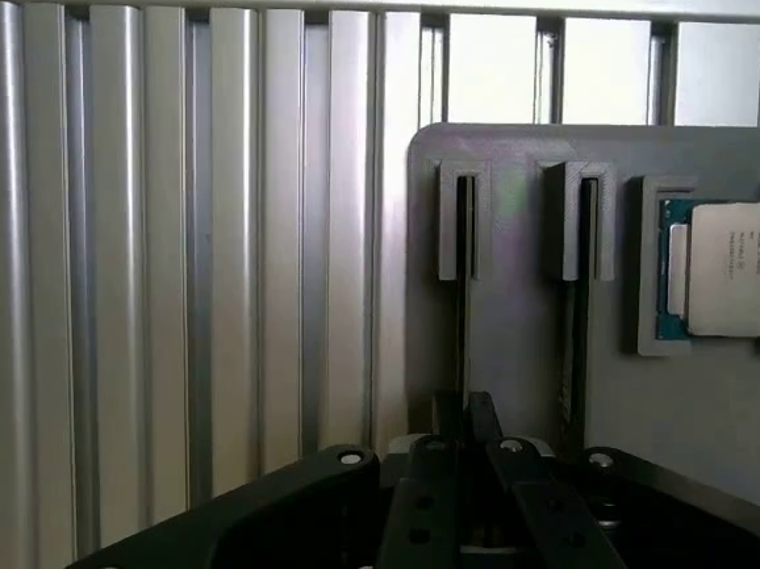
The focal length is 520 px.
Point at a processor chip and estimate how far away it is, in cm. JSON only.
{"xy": [746, 268], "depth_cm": 16.1}
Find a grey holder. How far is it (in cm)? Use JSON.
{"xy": [710, 425], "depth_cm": 17.7}
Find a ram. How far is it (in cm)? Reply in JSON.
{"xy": [462, 314], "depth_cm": 16.8}
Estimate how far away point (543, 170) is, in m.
0.172
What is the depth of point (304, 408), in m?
0.182
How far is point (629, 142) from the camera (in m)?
0.172
